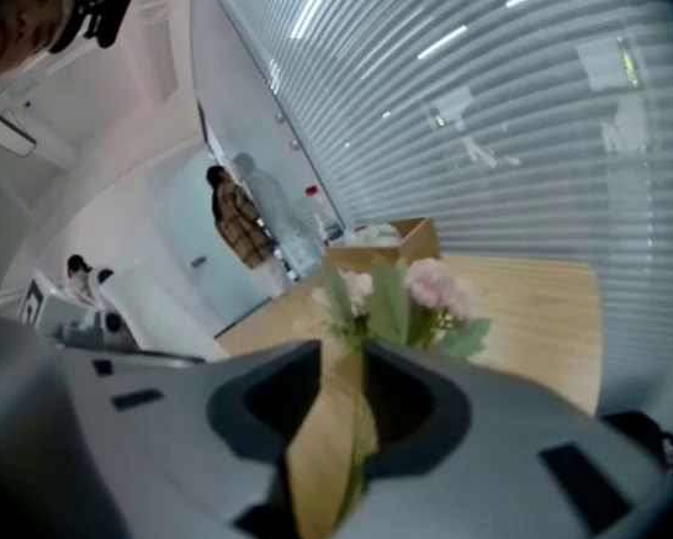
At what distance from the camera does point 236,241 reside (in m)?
1.392

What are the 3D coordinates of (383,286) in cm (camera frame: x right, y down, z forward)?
(3.6, 1.4, 14.0)

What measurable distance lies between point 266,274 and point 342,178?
1283 mm

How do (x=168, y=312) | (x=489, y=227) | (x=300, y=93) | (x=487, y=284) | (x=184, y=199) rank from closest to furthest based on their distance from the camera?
(x=168, y=312) < (x=487, y=284) < (x=489, y=227) < (x=300, y=93) < (x=184, y=199)

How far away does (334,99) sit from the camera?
310 millimetres

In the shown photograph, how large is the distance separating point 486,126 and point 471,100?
0.041 metres

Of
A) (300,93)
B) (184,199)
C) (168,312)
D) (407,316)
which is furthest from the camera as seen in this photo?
(184,199)

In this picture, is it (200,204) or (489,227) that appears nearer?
(489,227)

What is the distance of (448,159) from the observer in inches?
9.64

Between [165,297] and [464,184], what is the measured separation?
1.530ft

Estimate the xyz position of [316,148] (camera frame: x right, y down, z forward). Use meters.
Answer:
(-0.059, -0.348, 0.468)

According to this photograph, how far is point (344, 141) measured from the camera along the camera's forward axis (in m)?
0.379

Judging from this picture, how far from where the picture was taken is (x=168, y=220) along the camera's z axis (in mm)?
1702

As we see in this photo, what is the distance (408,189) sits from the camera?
1.122 feet

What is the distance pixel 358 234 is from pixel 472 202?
240 millimetres

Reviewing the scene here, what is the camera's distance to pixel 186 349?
187 millimetres

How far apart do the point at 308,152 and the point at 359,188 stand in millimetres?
191

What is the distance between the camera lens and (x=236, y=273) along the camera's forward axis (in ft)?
6.950

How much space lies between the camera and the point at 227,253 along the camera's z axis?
2.051m

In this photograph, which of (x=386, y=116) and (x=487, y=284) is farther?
(x=386, y=116)

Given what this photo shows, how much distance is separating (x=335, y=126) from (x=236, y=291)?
2.261 m

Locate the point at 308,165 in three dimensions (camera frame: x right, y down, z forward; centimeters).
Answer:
(-8.1, -30.0, 48.6)

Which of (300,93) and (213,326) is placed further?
(213,326)
